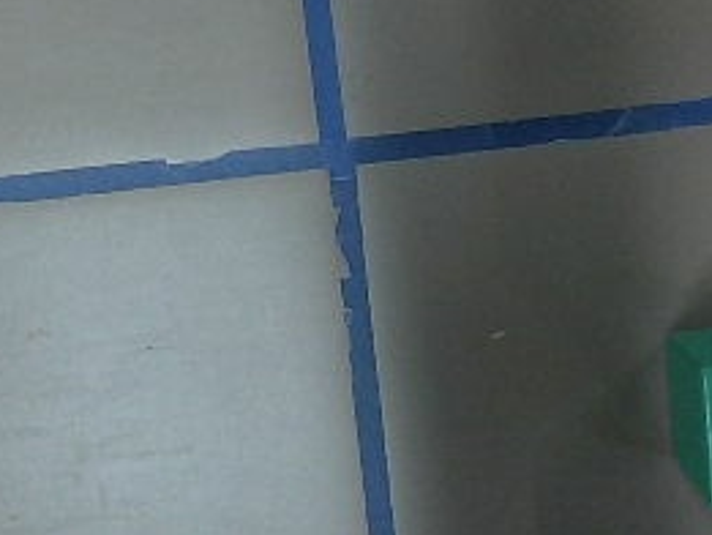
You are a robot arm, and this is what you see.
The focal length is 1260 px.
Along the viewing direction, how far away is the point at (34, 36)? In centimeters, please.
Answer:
Looks like 45.2 cm.
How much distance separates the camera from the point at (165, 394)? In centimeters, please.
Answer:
47.8 cm.
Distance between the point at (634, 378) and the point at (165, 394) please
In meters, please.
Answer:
Roughly 0.175 m.
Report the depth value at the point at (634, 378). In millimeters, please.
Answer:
The point at (634, 378) sits about 477 mm away.
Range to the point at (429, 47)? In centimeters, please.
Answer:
45.3 cm.
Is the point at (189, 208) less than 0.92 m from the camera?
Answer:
yes
